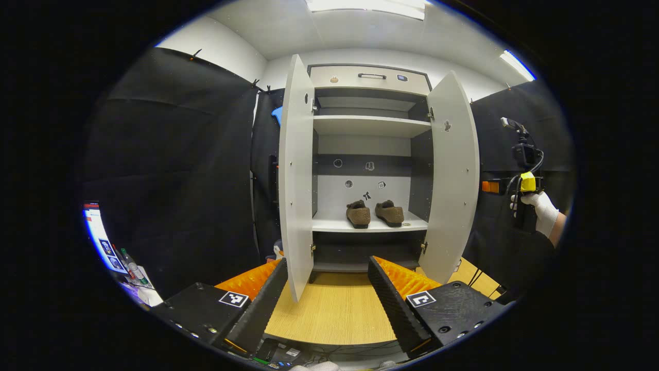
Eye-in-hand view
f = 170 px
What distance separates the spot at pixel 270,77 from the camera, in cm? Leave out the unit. 109
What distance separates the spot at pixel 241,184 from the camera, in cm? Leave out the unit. 83
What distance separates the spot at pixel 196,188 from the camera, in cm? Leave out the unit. 56
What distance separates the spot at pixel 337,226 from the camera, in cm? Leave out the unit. 55
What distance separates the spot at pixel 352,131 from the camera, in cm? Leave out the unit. 63
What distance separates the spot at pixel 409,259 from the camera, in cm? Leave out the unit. 60
